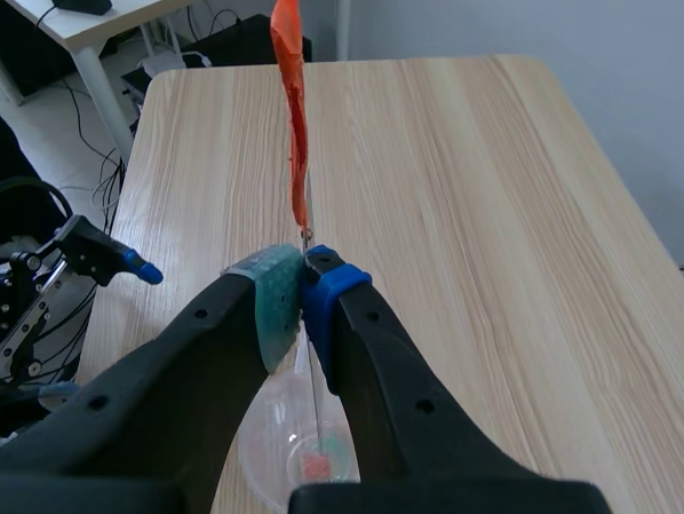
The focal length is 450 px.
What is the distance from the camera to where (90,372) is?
397 millimetres

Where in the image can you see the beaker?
(303, 450)

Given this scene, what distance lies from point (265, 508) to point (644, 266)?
0.44 meters

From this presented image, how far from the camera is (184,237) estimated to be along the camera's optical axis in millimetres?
485

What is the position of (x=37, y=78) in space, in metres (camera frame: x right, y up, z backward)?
(-1.174, 0.688, -1.696)

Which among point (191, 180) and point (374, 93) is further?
point (374, 93)

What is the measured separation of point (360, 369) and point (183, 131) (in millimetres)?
573

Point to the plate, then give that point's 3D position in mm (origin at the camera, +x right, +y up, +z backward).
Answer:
(310, 381), at (-28, -110, -396)

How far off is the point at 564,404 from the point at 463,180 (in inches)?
10.72

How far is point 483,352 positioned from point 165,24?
1237mm

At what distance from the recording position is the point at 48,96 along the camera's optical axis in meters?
1.73

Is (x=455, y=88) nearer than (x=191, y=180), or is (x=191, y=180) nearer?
(x=191, y=180)

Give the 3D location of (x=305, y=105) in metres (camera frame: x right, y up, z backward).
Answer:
(-0.050, 0.208, -0.613)

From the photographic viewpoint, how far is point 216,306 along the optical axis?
0.300ft

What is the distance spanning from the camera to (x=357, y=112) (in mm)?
607

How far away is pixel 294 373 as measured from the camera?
0.40 meters

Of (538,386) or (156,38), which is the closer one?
(538,386)

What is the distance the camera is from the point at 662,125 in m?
0.79

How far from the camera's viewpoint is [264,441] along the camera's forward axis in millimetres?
369
